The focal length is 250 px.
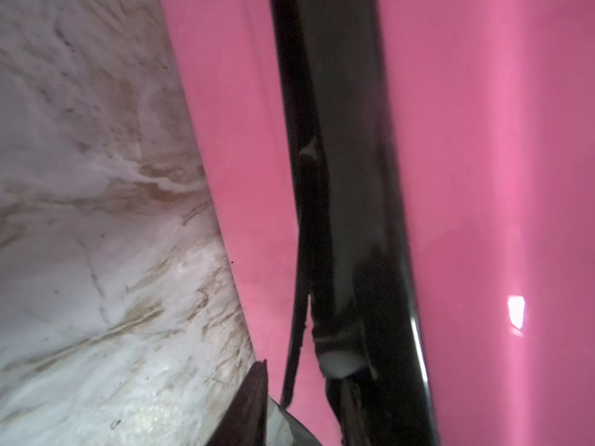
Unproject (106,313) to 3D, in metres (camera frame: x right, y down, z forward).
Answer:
(-0.093, 0.042, 0.124)

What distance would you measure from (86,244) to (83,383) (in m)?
0.060

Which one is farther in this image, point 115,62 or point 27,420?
point 115,62

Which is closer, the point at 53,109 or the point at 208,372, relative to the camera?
the point at 53,109

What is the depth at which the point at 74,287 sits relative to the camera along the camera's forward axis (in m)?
0.116

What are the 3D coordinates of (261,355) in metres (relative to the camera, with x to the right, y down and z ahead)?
(-0.024, 0.086, 0.170)

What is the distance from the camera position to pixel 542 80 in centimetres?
4.2

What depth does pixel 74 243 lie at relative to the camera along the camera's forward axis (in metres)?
0.117

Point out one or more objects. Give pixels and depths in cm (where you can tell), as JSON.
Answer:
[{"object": "band", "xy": [339, 174]}, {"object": "slider", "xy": [339, 355], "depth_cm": 8.4}]

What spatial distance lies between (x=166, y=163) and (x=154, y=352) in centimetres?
9.8

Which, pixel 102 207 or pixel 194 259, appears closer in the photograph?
pixel 102 207

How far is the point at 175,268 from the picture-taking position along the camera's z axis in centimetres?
14.6

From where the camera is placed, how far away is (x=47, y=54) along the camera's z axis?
11.3 cm

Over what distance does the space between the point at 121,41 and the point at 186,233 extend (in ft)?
0.314

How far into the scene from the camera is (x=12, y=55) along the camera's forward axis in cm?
10.7

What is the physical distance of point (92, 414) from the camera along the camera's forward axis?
11.8 cm

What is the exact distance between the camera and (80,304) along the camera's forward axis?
0.385 feet

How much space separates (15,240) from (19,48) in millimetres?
73
